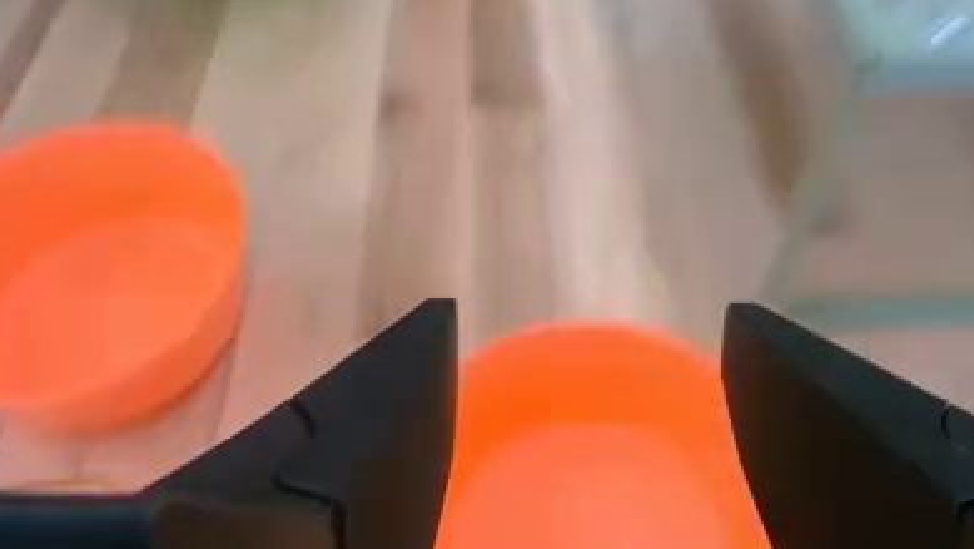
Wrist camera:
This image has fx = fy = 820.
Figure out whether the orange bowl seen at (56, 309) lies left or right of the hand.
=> The answer is left.
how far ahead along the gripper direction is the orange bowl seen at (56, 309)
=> Estimated 17.8 cm.
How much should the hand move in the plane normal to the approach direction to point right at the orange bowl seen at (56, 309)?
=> The gripper should go 18.6 cm to the left and 9.3 cm down.
